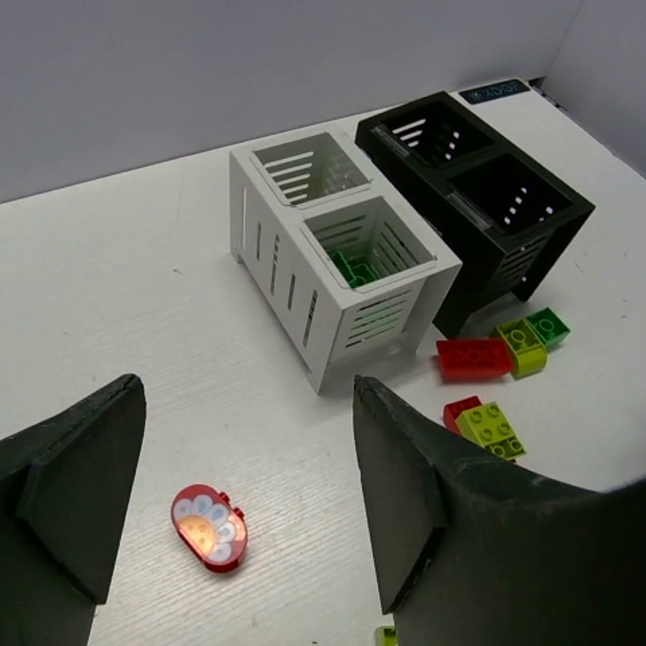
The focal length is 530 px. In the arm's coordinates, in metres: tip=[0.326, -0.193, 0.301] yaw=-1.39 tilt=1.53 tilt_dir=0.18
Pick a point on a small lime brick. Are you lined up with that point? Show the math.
Small lime brick: at (483, 424)
Going straight down, the gripper lands at: (236, 589)
Error right in the picture ~ 0.193 m
Error up in the picture ~ 0.115 m
Picture right, in the arm's axes = (cos(yaw), sin(yaw)) = (cos(-1.39), sin(-1.39)) = (0.180, -0.984)
Picture up, in the arm's axes = (-sin(yaw), cos(yaw)) = (0.984, 0.180)
Move = error right * picture right + error up * picture up = 0.193 * (0.180, -0.984) + 0.115 * (0.984, 0.180) = (0.148, -0.169) m
Goal = tip + move = (0.326, -0.193) + (0.148, -0.169) = (0.474, -0.362) m
Distance to move = sqrt(0.148**2 + (-0.169)**2) = 0.225 m
Lined up (within 0.02 m)? 0.225 >= 0.02, so no
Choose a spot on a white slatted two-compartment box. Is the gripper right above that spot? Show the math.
White slatted two-compartment box: at (388, 279)
Going straight down, the gripper lands at: (236, 589)
Error right in the picture ~ 0.102 m
Error up in the picture ~ 0.183 m
Picture right, in the arm's axes = (cos(yaw), sin(yaw)) = (cos(-1.39), sin(-1.39)) = (0.180, -0.984)
Picture up, in the arm's axes = (-sin(yaw), cos(yaw)) = (0.984, 0.180)
Move = error right * picture right + error up * picture up = 0.102 * (0.180, -0.984) + 0.183 * (0.984, 0.180) = (0.198, -0.067) m
Goal = tip + move = (0.326, -0.193) + (0.198, -0.067) = (0.524, -0.260) m
Distance to move = sqrt(0.198**2 + (-0.067)**2) = 0.209 m
Lined up (within 0.02 m)? 0.209 >= 0.02, so no
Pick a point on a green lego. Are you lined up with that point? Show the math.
Green lego: at (528, 350)
Going straight down, the gripper lands at: (236, 589)
Error right in the picture ~ 0.260 m
Error up in the picture ~ 0.198 m
Picture right, in the arm's axes = (cos(yaw), sin(yaw)) = (cos(-1.39), sin(-1.39)) = (0.180, -0.984)
Picture up, in the arm's axes = (-sin(yaw), cos(yaw)) = (0.984, 0.180)
Move = error right * picture right + error up * picture up = 0.260 * (0.180, -0.984) + 0.198 * (0.984, 0.180) = (0.242, -0.220) m
Goal = tip + move = (0.326, -0.193) + (0.242, -0.220) = (0.568, -0.413) m
Distance to move = sqrt(0.242**2 + (-0.220)**2) = 0.327 m
Lined up (within 0.02 m)? 0.327 >= 0.02, so no
